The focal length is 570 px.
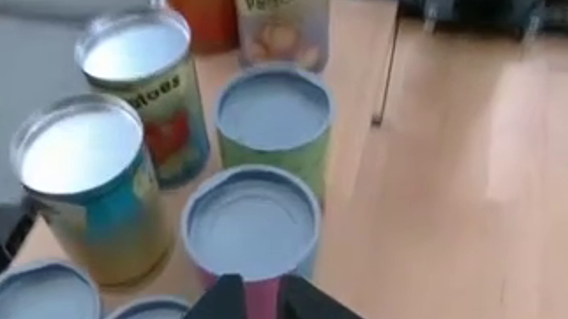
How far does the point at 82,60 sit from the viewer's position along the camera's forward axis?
0.32 metres

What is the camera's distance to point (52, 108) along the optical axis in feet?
0.96

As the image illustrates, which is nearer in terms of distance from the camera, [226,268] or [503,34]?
[226,268]

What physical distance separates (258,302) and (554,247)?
355 millimetres

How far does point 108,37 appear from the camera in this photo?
332 mm

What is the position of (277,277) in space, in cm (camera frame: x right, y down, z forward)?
(-0.3, 5.0, 24.3)

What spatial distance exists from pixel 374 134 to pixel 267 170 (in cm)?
34.2

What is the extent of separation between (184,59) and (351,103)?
0.15 m

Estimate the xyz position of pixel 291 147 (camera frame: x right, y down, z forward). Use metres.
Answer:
(0.003, -0.006, 0.286)

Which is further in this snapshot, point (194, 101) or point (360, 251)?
point (360, 251)

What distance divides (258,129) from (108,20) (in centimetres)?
11.9

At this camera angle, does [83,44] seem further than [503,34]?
No

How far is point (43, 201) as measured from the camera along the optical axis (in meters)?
0.26

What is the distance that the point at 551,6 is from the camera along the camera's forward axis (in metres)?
0.70

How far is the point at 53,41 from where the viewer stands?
1936 millimetres

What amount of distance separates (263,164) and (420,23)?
1.597 feet

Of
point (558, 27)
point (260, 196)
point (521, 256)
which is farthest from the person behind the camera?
point (558, 27)

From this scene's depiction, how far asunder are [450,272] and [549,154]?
0.17 meters

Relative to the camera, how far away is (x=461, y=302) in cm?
48.2

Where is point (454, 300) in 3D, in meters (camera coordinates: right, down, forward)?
(0.138, 0.116, 0.482)

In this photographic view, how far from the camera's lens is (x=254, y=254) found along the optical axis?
0.25m

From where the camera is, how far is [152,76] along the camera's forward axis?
0.31m

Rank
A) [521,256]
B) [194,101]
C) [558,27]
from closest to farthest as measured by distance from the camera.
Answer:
[194,101]
[521,256]
[558,27]
